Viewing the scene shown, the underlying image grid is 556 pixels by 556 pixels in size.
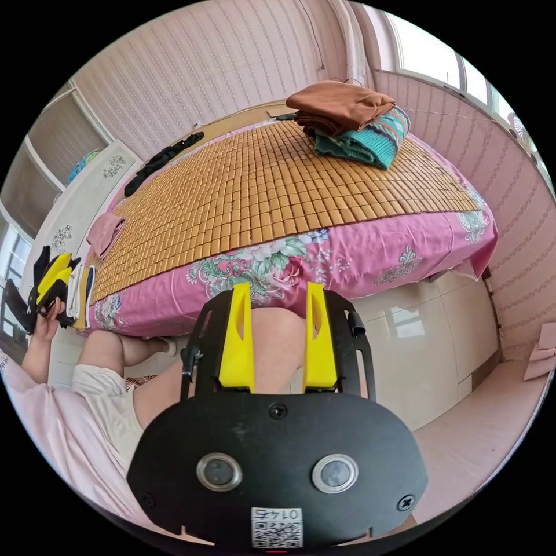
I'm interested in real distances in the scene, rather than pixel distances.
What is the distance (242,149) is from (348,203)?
1.762 feet

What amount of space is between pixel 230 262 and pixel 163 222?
360 mm

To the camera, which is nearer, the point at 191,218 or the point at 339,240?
the point at 339,240

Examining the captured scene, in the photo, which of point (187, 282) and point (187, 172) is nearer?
point (187, 282)

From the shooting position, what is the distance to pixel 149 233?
0.45m

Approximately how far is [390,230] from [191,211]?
0.53m

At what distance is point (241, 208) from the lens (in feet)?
1.23

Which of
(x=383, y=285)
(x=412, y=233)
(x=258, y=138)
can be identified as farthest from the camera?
(x=258, y=138)

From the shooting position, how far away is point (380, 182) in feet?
0.99

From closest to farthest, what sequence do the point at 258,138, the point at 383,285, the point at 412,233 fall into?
the point at 412,233, the point at 383,285, the point at 258,138

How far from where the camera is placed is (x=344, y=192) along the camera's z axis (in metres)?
0.32

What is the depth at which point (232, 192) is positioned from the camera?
0.41 metres

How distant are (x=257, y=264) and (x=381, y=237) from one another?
0.25m

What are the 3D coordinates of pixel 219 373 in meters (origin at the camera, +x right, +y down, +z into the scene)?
(-0.026, 0.039, 0.061)

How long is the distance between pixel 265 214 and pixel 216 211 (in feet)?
0.49

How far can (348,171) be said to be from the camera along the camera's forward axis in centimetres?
34.1

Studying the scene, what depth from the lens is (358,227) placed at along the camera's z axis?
28.5cm

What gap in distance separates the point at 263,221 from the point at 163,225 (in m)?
0.38

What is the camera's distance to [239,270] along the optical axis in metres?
0.32

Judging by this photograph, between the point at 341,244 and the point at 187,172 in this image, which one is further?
the point at 187,172

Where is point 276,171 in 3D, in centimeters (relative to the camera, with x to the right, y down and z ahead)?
(-0.7, -32.2, 40.6)

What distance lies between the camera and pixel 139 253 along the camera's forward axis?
16.57 inches

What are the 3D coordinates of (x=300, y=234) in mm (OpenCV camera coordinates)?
(42, -97, 313)
